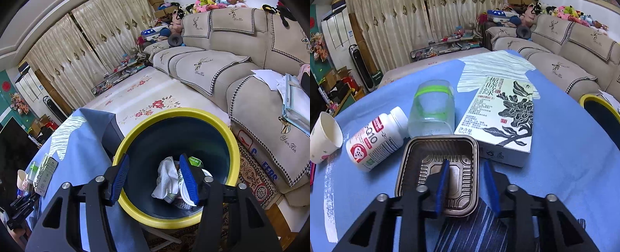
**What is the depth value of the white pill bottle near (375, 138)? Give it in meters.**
0.114

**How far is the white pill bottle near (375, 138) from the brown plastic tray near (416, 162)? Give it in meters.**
0.051

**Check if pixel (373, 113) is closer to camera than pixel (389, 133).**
no

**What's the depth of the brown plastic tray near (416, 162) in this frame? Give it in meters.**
0.125

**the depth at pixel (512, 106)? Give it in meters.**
0.137

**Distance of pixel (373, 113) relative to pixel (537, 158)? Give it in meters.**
0.259

